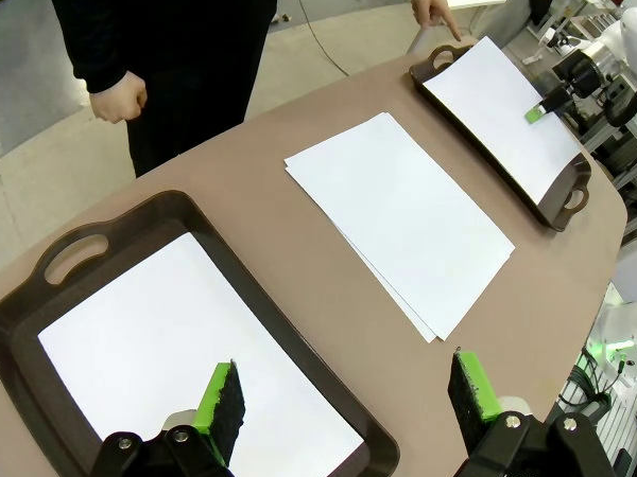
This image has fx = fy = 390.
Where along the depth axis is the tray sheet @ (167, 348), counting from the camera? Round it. 0.36 m
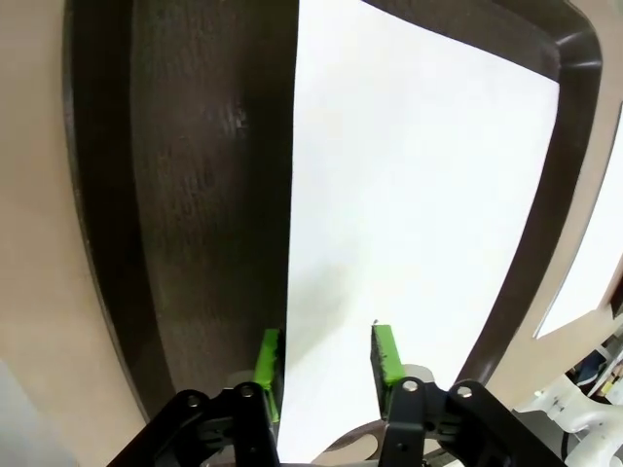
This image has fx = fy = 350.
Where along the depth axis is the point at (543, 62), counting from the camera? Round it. 0.17 m
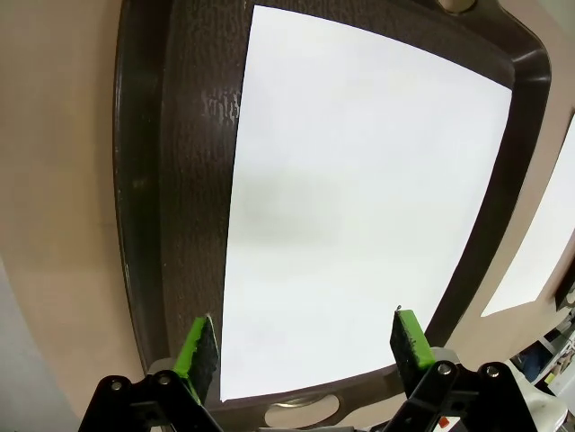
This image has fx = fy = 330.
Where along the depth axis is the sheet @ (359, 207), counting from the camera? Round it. 0.20 m
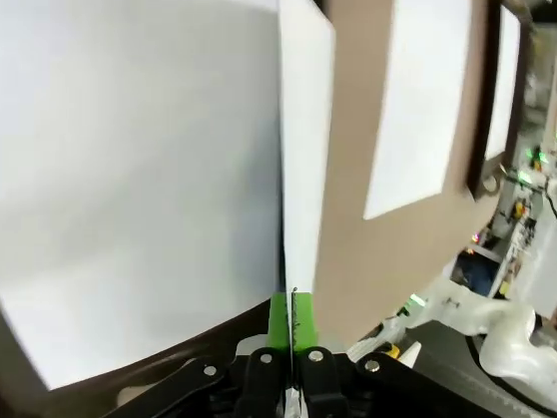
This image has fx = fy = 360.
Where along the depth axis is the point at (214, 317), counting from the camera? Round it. 0.28 m
